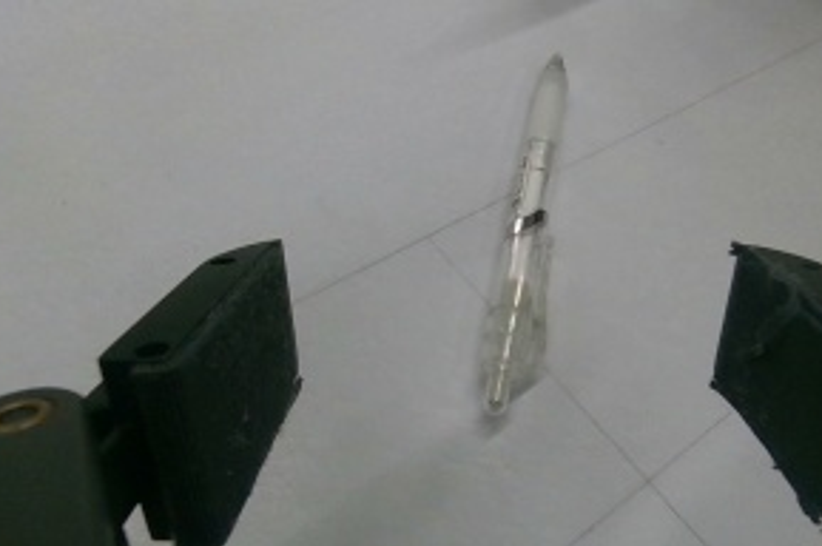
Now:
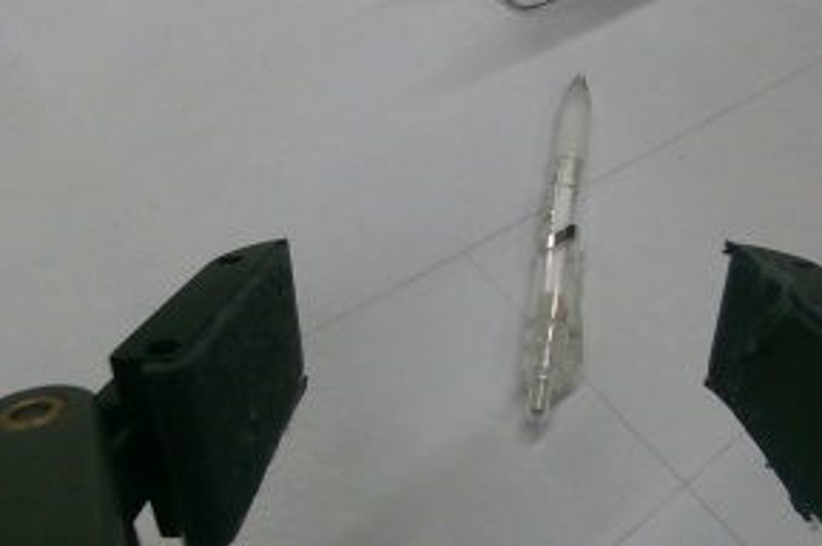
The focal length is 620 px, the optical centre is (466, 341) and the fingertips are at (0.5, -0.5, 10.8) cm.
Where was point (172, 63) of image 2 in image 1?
[134, 33]
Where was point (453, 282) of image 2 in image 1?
[415, 268]
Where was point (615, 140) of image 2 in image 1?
[591, 123]
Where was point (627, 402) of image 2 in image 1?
[590, 395]
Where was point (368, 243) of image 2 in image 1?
[328, 225]
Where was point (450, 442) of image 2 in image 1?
[404, 434]
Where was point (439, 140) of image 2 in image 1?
[408, 120]
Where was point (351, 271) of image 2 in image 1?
[309, 254]
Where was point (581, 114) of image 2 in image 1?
[557, 95]
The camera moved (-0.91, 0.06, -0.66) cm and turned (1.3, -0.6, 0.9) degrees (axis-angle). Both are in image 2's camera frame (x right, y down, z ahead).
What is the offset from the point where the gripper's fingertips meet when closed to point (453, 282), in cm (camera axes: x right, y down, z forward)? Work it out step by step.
Match in image 1: (415, 268)
Lens distortion: small
With the camera's turn undone = (415, 268) rotated by (-1.3, 0.6, -0.9) degrees = (421, 283)
Shift in x = 421 - 453 = -32 px
Pixels from centre = 421 - 466 = -45 px
Depth = (focal length * move right - pixels from centre * move ahead) / shift = (620 * (-0.91) - (-45) * (-0.66)) / (-32) = (-564.2 - 29.7) / (-32) = -593.9 / (-32) = 18.6 cm
Right of the camera = (x - centre x) * depth / focal length = (453 - 466) * 18.6 / 620 = -0.4 cm
Down from the camera = (y - centre y) * depth / focal length = (282 - 341) * 18.6 / 620 = -1.8 cm
From the fingertips = (right, down, depth) - fingertips = (-0.4, -1.8, 18.6) - (0.5, -0.5, 10.8) = (-0.9, -1.3, 7.8) cm
Would the fingertips close on that exact spot? no
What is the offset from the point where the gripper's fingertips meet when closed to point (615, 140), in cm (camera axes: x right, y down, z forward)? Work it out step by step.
Match in image 1: (591, 123)
Lens distortion: small
With the camera's turn undone = (591, 123) rotated by (-1.3, 0.6, -0.9) degrees = (593, 136)
Shift in x = 593 - 615 = -22 px
Pixels from centre = 593 - 466 = 127 px
Depth = (focal length * move right - pixels from centre * move ahead) / shift = (620 * (-0.91) - 127 * (-0.66)) / (-22) = (-564.2 - (-83.82)) / (-22) = -480.38 / (-22) = 21.8 cm
Right of the camera = (x - centre x) * depth / focal length = (615 - 466) * 21.8 / 620 = 5.2 cm
Down from the camera = (y - centre y) * depth / focal length = (140 - 341) * 21.8 / 620 = -7.1 cm
From the fingertips = (right, down, depth) - fingertips = (5.2, -7.1, 21.8) - (0.5, -0.5, 10.8) = (4.7, -6.6, 11.0) cm
Would the fingertips close on that exact spot? no
